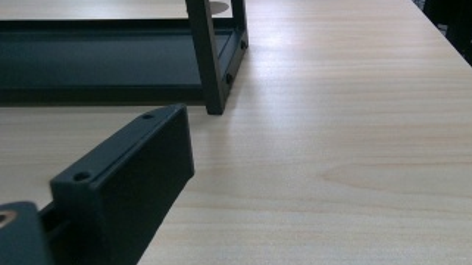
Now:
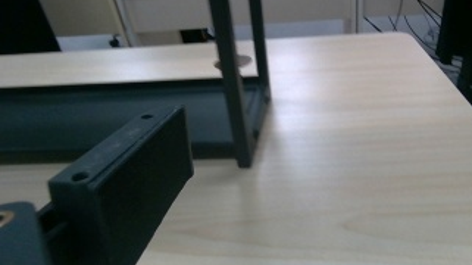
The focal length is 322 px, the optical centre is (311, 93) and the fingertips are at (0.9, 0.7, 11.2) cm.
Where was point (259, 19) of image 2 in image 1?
out of view
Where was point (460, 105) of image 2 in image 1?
[452, 57]
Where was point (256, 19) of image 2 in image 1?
out of view
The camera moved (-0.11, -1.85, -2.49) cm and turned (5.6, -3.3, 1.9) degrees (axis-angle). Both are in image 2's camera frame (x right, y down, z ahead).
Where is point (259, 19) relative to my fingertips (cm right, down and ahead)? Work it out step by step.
Match in image 1: out of view, so can't triangulate
Depth by eye ≈ 35.2 cm
Right of the camera = (x - centre x) · depth / focal length = (259 - 311) · 35.2 / 322 = -5.7 cm
Down from the camera = (y - centre y) · depth / focal length = (19 - 93) · 35.2 / 322 = -8.1 cm
From the fingertips = (right, down, depth) - fingertips = (-5.7, -8.1, 35.2) - (0.9, 0.7, 11.2) = (-6.6, -8.8, 24.0) cm
Between the fingers? no
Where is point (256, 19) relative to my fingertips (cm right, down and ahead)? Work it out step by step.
Match in image 1: out of view, so can't triangulate
Depth by eye ≈ 35.1 cm
Right of the camera = (x - centre x) · depth / focal length = (256 - 311) · 35.1 / 322 = -6.0 cm
Down from the camera = (y - centre y) · depth / focal length = (19 - 93) · 35.1 / 322 = -8.1 cm
From the fingertips = (right, down, depth) - fingertips = (-6.0, -8.1, 35.1) - (0.9, 0.7, 11.2) = (-6.9, -8.8, 23.9) cm
Between the fingers? no
